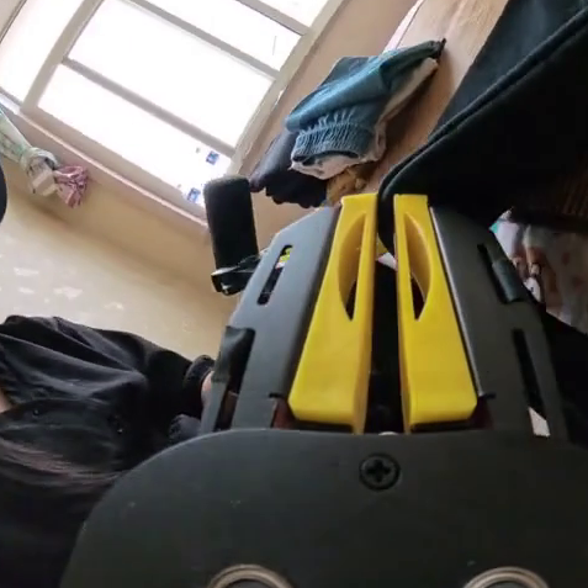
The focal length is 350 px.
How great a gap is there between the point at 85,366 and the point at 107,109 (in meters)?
1.808

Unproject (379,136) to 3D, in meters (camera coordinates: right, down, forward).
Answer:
(0.141, -0.268, 0.537)

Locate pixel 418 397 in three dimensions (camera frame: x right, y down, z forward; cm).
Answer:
(2.3, 2.1, 6.4)

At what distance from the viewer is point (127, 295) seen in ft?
4.565

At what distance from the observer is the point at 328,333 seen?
0.257ft

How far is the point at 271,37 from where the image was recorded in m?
1.542

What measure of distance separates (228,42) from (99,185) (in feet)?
3.332

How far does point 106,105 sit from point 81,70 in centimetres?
28.2

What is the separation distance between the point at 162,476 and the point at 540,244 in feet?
0.825

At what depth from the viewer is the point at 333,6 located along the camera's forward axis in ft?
4.558

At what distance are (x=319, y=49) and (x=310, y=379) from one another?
183.9 centimetres

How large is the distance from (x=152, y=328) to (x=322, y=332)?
133.8cm

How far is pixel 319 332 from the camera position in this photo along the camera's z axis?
79 mm

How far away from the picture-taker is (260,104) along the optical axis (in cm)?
165.1

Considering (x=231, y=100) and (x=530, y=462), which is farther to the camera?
(x=231, y=100)

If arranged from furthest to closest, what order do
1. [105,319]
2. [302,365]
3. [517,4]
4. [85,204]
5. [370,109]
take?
[85,204], [105,319], [370,109], [517,4], [302,365]

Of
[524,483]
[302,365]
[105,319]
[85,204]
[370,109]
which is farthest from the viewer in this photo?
[85,204]

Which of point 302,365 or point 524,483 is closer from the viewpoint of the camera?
point 524,483

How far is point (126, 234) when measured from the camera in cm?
171.1

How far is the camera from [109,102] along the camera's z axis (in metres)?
1.622

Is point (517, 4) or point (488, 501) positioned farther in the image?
point (517, 4)

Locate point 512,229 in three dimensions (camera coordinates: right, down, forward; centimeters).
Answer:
(17.1, -4.4, 23.4)

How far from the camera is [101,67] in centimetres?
155.8
